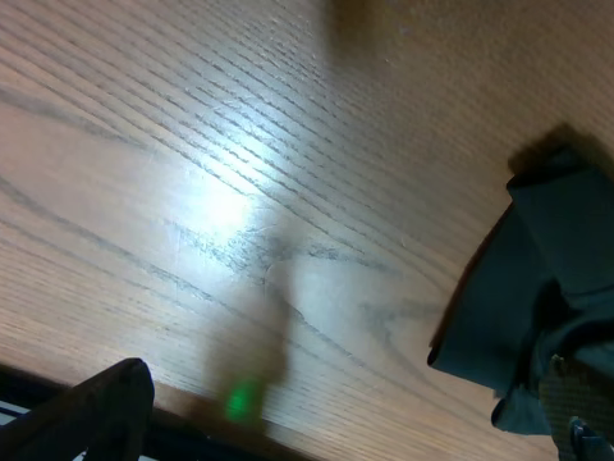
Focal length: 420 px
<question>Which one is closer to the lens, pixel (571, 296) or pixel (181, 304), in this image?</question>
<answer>Pixel (571, 296)</answer>
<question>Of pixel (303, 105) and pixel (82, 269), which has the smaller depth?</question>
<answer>Pixel (303, 105)</answer>
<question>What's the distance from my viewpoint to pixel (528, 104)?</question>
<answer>About 18.6cm</answer>
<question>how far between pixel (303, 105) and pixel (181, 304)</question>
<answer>About 14.5cm</answer>
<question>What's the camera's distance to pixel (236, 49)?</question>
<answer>About 18.7cm</answer>
